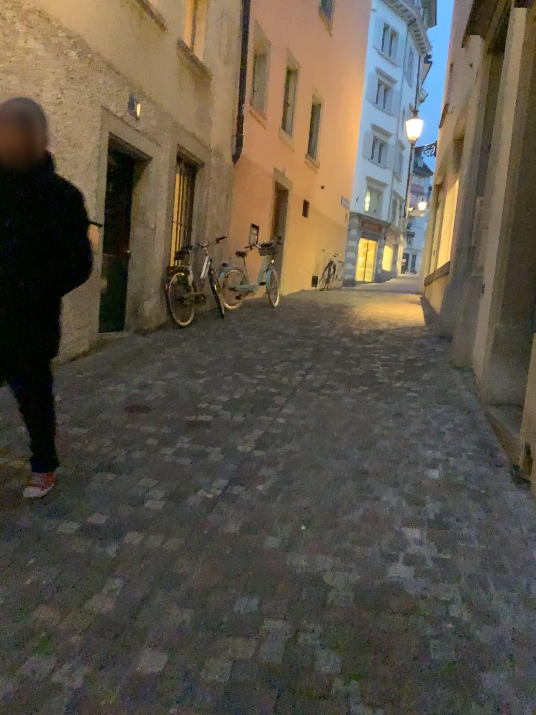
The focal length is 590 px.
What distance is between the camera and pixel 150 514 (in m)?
2.58

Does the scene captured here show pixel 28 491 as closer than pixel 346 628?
No

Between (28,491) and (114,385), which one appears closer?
(28,491)

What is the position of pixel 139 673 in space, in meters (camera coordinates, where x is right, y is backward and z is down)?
(-0.36, -1.66, 0.91)

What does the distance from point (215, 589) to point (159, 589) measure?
192 mm

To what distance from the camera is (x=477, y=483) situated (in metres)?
2.97

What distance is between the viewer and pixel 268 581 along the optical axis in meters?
2.11

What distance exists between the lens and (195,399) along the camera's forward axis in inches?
167

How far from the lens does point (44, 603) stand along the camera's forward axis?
194cm

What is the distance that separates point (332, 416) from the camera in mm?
4020

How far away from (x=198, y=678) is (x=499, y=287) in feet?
11.3

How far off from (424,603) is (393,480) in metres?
1.02

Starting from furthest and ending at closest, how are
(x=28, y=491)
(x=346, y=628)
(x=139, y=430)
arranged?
(x=139, y=430), (x=28, y=491), (x=346, y=628)

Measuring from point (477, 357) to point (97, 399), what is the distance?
9.33 ft

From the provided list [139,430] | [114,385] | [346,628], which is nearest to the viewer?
[346,628]

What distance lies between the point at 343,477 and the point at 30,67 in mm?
3580

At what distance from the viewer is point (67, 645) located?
1760 mm

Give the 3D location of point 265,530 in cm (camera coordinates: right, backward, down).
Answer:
(-1, -248, 75)

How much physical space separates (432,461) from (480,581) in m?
1.16

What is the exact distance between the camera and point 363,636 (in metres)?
1.82

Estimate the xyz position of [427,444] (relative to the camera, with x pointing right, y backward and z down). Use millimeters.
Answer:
(951, -3529, 561)

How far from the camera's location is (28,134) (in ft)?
7.64
